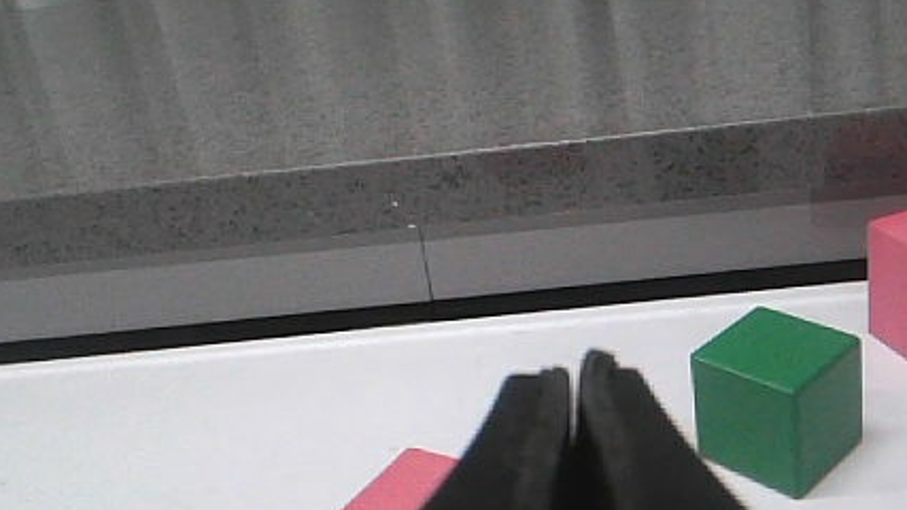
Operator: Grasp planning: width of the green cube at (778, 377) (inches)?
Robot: around 2.6 inches
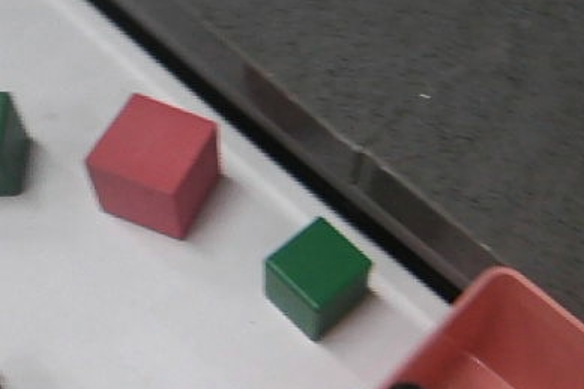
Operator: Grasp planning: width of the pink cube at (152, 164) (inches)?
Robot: around 3.1 inches
